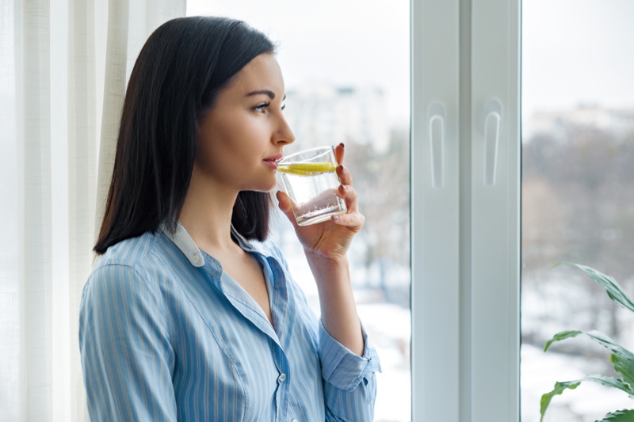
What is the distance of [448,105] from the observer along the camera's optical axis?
4.50 feet

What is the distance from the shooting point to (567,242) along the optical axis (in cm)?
137

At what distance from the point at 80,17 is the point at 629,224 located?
129cm

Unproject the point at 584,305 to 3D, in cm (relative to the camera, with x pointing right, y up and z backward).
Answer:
(61, -21, -137)

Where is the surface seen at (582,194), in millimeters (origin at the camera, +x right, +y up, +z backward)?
(598, 38, -1357)

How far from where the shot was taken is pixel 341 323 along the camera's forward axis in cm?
113

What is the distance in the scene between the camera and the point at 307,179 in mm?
1027

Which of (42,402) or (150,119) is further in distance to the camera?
(42,402)

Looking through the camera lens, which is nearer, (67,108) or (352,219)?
(352,219)

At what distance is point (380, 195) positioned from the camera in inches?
58.3

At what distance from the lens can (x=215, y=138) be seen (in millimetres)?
965

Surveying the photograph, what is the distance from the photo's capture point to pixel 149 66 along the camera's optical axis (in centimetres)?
98

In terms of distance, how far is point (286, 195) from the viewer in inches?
42.6

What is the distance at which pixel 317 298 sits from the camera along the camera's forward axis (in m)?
1.54

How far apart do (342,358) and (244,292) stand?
0.24m

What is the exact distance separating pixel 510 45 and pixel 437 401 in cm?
83

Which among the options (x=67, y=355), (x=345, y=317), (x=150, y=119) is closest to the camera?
(x=150, y=119)

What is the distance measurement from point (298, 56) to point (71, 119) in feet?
1.80

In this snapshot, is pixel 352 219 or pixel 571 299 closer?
pixel 352 219

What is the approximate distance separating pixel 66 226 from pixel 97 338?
1.98 feet

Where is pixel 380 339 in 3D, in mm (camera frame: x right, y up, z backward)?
(159, -324, -1519)

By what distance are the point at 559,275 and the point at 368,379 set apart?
533 mm

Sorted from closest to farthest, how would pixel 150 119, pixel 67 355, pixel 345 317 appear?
1. pixel 150 119
2. pixel 345 317
3. pixel 67 355
